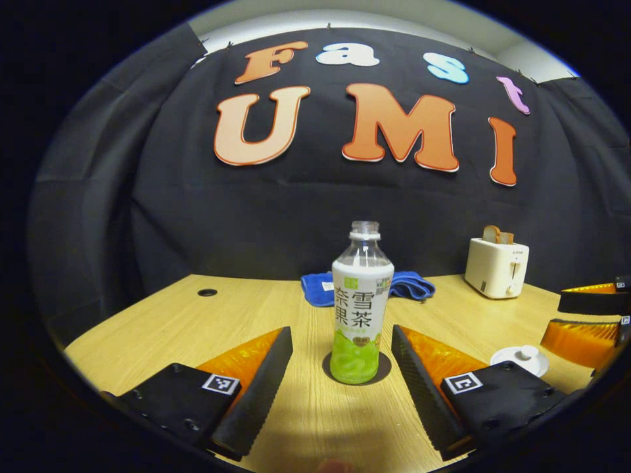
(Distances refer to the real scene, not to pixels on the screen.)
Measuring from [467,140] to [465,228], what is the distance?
13.04 inches

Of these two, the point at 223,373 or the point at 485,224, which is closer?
the point at 223,373

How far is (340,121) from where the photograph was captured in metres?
0.481

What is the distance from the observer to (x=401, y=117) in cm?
46.6

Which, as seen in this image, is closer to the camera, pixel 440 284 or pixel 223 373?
pixel 223 373

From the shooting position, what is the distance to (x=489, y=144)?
460 mm

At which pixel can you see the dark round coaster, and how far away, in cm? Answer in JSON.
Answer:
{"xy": [380, 373], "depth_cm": 18.9}

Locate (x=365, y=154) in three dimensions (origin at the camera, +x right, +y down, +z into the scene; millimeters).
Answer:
(123, -243, 494)

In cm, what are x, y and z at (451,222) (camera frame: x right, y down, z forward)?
(41.4, -5.1, 54.4)

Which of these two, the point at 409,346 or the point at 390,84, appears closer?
the point at 409,346

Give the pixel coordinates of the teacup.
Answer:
[520, 359]

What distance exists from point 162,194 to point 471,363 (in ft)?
2.598

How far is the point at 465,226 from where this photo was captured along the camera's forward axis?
537 millimetres

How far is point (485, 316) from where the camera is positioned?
292mm

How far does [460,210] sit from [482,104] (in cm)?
51.7

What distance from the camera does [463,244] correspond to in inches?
21.72

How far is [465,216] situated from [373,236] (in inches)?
21.64

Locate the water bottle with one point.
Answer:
(361, 308)

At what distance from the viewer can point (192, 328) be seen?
0.291 m

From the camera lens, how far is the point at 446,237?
0.558 m
